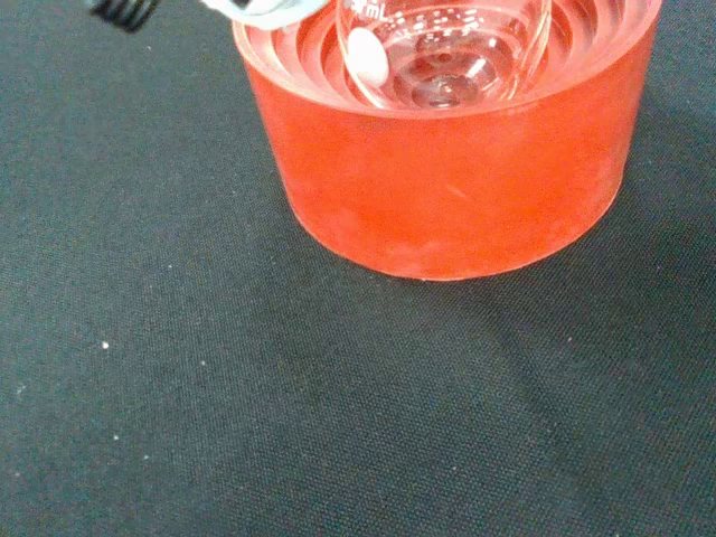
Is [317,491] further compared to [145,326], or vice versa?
[145,326]

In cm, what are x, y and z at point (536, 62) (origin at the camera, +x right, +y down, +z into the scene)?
(4.0, -4.8, 15.8)

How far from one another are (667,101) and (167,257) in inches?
5.66

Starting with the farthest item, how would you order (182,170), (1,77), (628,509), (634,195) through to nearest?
1. (1,77)
2. (182,170)
3. (634,195)
4. (628,509)

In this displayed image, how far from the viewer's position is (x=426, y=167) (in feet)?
0.446

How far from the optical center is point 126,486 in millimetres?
141

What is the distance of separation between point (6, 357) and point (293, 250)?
0.073 m

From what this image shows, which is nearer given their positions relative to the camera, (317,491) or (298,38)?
(317,491)

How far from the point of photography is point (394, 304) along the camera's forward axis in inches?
6.33

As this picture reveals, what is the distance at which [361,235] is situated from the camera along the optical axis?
0.159 meters

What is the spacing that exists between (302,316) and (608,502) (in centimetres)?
7.6

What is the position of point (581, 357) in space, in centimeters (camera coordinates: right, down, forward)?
(4.7, 1.9, 14.6)

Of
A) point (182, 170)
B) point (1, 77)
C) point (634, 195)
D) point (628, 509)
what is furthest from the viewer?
point (1, 77)

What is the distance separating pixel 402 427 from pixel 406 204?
0.047m

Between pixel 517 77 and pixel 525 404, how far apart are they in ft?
0.245

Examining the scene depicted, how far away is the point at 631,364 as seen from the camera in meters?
0.143

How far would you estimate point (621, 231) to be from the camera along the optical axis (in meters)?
0.166

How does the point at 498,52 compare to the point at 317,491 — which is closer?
the point at 317,491

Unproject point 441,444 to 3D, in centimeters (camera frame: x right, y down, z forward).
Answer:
(1.6, 3.5, 13.8)

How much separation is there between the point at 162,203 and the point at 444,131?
3.81 inches

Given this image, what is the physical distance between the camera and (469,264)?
0.159 metres

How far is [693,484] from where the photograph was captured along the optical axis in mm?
127

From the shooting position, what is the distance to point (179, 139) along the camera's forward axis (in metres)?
0.210
